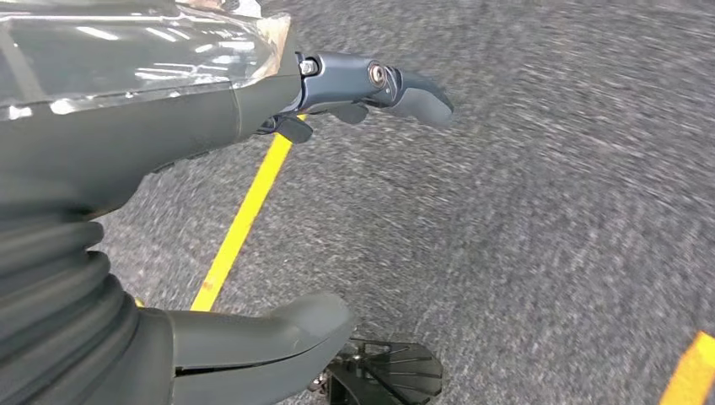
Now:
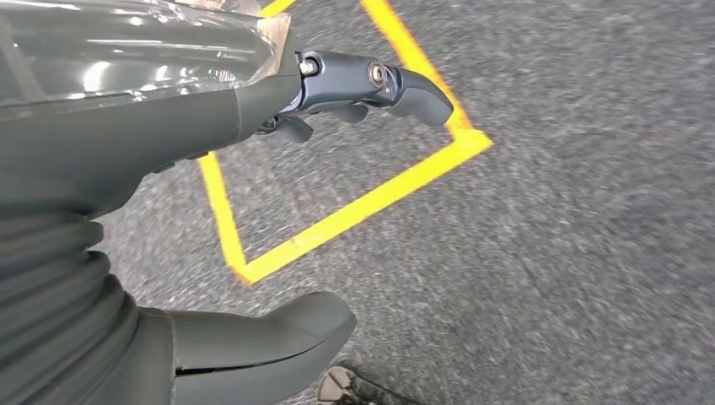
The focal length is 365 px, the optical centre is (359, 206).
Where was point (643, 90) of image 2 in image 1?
[553, 21]
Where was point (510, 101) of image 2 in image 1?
[439, 54]
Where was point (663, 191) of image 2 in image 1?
[588, 108]
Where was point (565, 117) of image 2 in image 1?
[491, 59]
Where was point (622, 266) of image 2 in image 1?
[568, 182]
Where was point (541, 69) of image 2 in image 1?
[461, 18]
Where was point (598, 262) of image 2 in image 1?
[547, 184]
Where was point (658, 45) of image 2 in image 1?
out of view
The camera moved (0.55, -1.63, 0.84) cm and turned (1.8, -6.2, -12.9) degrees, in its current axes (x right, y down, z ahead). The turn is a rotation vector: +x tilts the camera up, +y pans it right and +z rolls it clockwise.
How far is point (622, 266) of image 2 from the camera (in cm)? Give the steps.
Same point in image 1: (568, 182)
Lens distortion: small
Without the rotation = (568, 182) rotated by (-1.8, 6.2, 12.9) degrees = (623, 247)
Shift in y = 247 - 266 = -19 px
Pixels from centre = 247 - 206 = 41 px
Depth = (focal length * move down - pixels from centre * move ahead) / shift = (365 * (-1.63) - 41 * 0.84) / (-19) = (-594.95 - 34.44) / (-19) = -629.39 / (-19) = 33.1 cm
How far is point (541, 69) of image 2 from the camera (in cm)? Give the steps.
Same point in image 1: (461, 18)
Lens distortion: small
Without the rotation = (461, 18) rotated by (-1.8, 6.2, 12.9) degrees = (543, 57)
Shift in y = 57 - 69 = -12 px
Pixels from centre = 57 - 206 = -149 px
Depth = (focal length * move down - pixels from centre * move ahead) / shift = (365 * (-1.63) - (-149) * 0.84) / (-12) = (-594.95 - (-125.16)) / (-12) = -469.79 / (-12) = 39.1 cm
